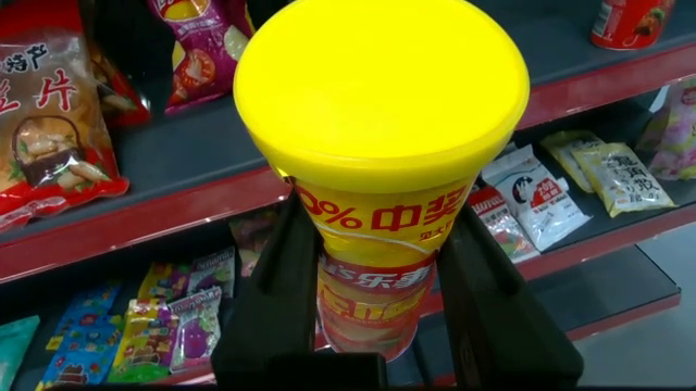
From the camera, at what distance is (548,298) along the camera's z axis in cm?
103.5

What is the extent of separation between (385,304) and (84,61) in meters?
0.486

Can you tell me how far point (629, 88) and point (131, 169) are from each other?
0.566 meters

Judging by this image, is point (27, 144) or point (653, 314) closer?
point (27, 144)

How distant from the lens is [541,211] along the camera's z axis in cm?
73.2

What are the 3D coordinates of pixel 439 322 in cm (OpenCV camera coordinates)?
(26.9, 35.0, 103.0)

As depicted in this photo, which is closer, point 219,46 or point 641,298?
point 219,46

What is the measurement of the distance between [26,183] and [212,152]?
181mm

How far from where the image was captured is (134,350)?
2.281 feet

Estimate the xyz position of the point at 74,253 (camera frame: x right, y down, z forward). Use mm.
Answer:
(-284, 53, 364)

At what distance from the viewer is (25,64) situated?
1.273ft

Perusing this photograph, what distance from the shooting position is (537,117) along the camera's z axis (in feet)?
1.273

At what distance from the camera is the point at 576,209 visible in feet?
2.418

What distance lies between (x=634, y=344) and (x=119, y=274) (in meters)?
1.428

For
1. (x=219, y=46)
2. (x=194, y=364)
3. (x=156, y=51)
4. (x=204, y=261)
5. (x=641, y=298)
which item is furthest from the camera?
(x=641, y=298)

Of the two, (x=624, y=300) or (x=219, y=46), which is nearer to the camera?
(x=219, y=46)

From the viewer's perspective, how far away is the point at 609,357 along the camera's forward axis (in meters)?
1.019

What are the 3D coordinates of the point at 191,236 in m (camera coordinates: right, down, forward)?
(-0.371, 0.081, 0.839)

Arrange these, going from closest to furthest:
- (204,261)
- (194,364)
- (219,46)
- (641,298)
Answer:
(219,46) → (194,364) → (204,261) → (641,298)

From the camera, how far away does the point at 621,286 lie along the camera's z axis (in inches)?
40.66

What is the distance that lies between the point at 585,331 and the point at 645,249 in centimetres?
43.9

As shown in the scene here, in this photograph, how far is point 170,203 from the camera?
357mm

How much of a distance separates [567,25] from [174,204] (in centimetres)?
53.1
